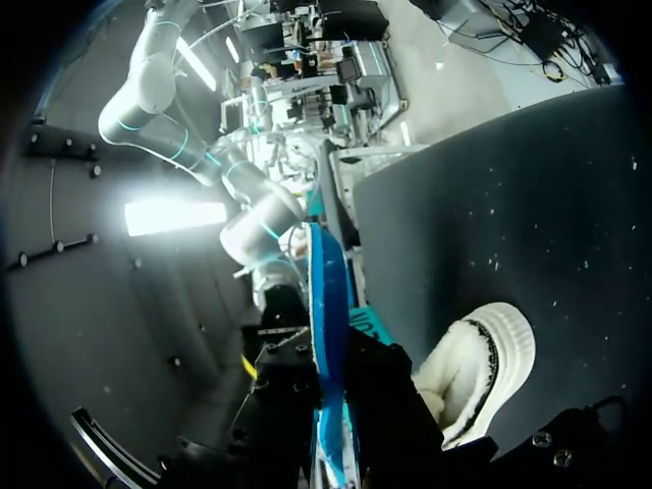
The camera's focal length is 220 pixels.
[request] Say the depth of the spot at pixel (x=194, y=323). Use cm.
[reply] 279.4cm
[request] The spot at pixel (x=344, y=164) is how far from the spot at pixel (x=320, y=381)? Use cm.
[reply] 137.2cm
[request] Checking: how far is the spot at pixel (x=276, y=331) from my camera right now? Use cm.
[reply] 28.5cm
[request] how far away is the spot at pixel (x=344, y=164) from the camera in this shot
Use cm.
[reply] 130.6cm
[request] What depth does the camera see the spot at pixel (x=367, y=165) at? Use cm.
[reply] 196.3cm
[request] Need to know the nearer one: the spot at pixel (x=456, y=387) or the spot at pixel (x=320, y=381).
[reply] the spot at pixel (x=320, y=381)
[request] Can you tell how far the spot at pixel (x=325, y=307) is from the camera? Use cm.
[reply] 8.5cm
